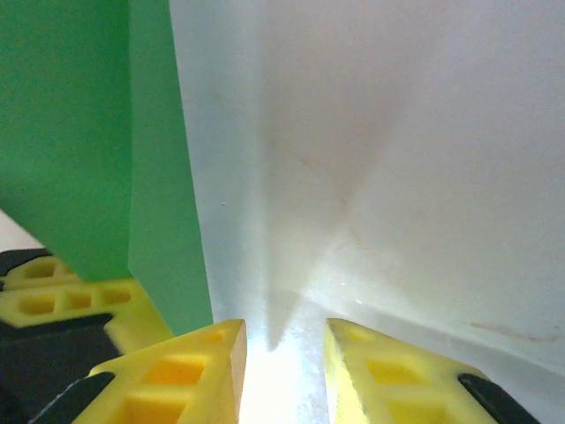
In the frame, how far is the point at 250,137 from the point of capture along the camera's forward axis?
0.12 meters

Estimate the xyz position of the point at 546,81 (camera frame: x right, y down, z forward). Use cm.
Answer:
(4.7, -2.3, 6.1)

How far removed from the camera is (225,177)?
0.14 m

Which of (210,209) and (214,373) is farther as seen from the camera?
(210,209)

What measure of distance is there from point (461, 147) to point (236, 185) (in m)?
0.09

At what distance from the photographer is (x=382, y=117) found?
3.32 inches

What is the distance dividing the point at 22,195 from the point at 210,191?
6.7cm

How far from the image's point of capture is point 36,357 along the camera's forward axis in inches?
3.93

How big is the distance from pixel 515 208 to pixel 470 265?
0.02m

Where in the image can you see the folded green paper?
(79, 132)

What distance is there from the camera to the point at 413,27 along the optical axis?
0.239 ft

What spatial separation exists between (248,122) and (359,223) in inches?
2.03

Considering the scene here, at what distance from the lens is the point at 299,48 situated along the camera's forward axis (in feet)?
0.31

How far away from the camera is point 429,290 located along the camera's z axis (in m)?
0.09

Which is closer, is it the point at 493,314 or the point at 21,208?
the point at 493,314

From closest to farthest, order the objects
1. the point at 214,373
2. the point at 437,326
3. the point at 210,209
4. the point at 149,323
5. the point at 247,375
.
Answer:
the point at 214,373 < the point at 437,326 < the point at 149,323 < the point at 210,209 < the point at 247,375

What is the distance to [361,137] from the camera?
9.0 centimetres

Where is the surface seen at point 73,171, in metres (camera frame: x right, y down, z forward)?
(-0.064, -0.013, 0.107)
